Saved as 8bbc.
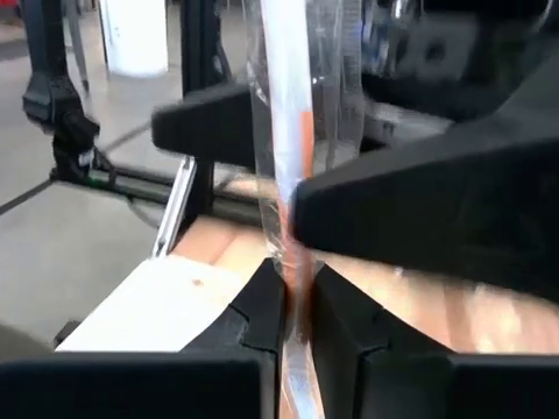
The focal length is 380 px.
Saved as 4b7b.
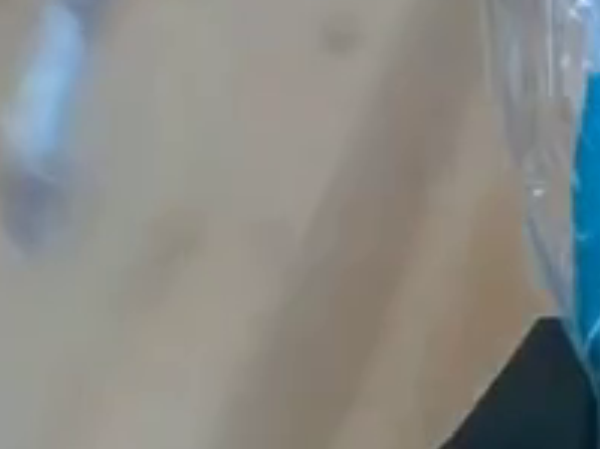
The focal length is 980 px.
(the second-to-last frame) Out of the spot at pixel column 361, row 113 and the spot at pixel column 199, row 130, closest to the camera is the spot at pixel column 199, row 130.
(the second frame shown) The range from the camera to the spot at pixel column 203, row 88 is thirty-four centimetres.
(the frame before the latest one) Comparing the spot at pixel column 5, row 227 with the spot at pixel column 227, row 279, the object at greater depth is the spot at pixel column 5, row 227.
